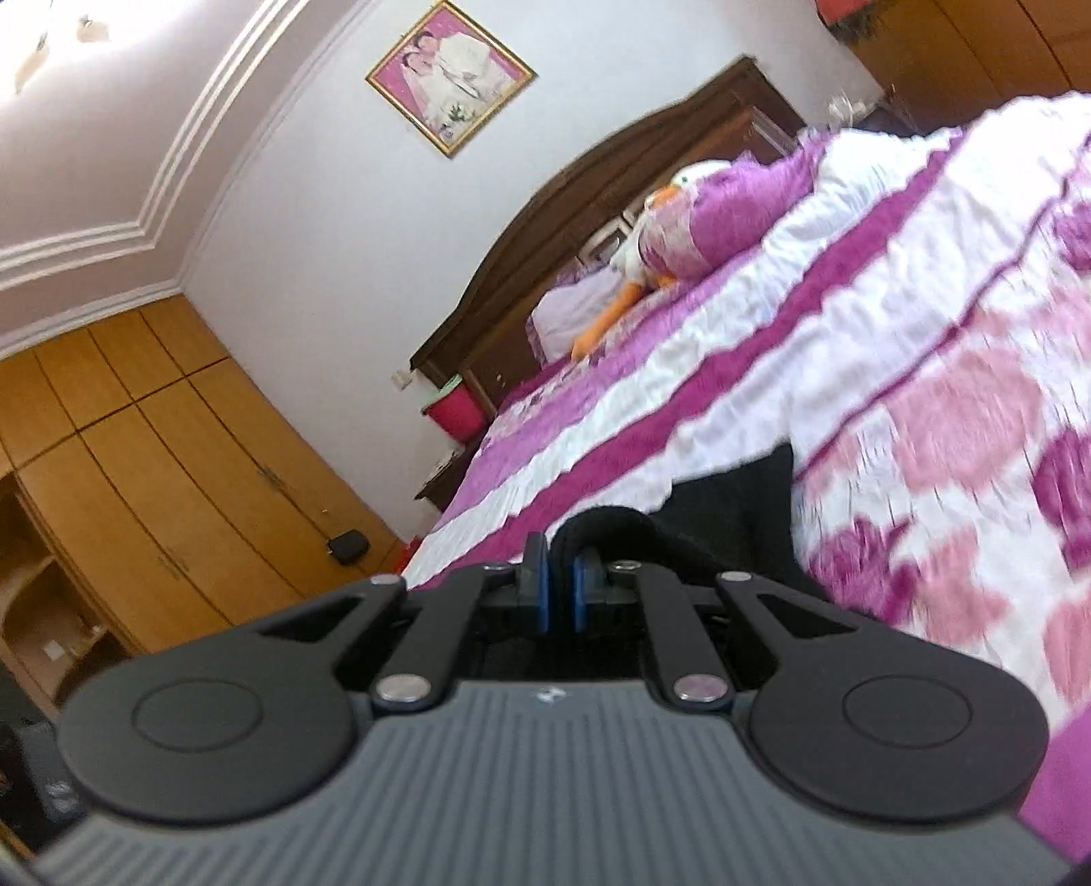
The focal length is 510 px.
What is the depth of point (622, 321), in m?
1.460
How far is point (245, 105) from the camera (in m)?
1.838
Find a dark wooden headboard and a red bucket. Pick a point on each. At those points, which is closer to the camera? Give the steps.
Dark wooden headboard: pixel (736, 112), depth ≈ 174.9 cm
Red bucket: pixel (452, 410), depth ≈ 228.1 cm
Comparison: 174.9 < 228.1
Closer to the camera: dark wooden headboard
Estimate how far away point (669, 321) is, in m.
1.058
